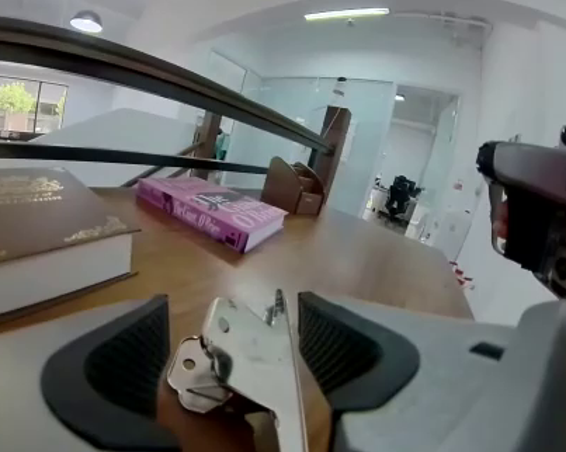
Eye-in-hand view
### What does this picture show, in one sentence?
A gripper's view of a wooden tabletop with books, a small wooden holder and a metal clip, inside a bright office.

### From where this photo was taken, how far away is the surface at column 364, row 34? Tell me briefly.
Approximately 101.9 inches.

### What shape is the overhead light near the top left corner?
It's a round dome shape.

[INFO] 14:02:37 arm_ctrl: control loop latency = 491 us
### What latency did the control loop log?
The logged control loop latency is 491 us.

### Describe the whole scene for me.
A gripper with black ridged fingers is over a wooden surface, with a shiny metal clip-like piece between the fingers. A thick brown book, a pink book and a wooden holder sit on the surface, with dark rails along the back. Behind are white walls, glass partitions and an open doorway into another room with a dark chair.

